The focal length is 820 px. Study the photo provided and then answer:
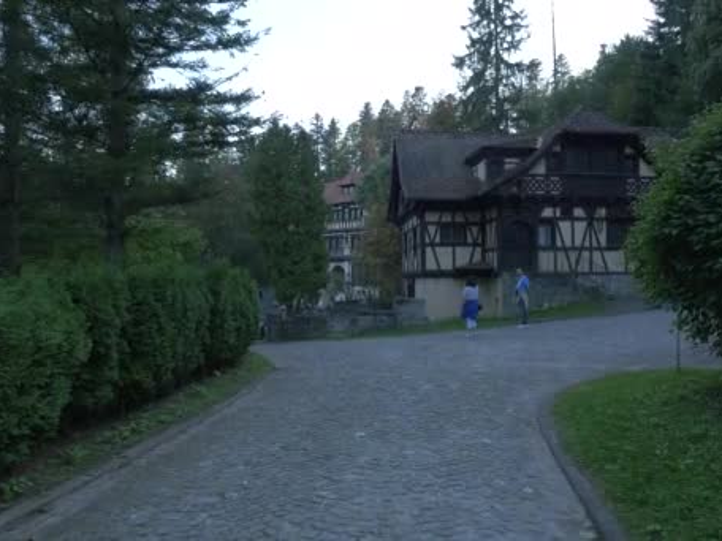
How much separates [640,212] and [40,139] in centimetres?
1263

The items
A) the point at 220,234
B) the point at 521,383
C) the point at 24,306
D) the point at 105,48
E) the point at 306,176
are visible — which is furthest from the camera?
the point at 220,234

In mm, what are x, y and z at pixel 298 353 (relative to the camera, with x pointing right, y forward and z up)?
(-1650, 21861, -2204)

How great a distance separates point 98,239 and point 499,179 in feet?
61.1

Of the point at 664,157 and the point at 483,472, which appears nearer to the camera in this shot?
the point at 483,472

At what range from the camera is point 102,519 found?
257 inches

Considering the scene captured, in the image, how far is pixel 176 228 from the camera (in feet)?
111

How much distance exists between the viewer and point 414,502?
6.57 metres

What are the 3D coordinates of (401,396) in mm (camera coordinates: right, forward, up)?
(602, 12173, -1870)

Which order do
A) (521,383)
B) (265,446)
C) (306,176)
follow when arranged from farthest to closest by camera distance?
(306,176), (521,383), (265,446)

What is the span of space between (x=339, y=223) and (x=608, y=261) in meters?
43.5

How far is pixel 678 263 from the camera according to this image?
9.71m

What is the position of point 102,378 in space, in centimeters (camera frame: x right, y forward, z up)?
(-277, 896, -116)

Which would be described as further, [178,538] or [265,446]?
[265,446]

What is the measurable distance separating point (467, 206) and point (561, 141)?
17.3 feet

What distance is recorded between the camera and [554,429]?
9422 mm

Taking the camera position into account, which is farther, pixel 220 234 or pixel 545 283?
pixel 220 234

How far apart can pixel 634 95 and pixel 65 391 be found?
4790 cm

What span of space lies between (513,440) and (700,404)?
2.56 meters

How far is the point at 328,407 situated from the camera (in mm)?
11459

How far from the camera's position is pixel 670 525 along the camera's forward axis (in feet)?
18.3

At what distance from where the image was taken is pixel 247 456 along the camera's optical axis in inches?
336

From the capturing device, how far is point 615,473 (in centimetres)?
709
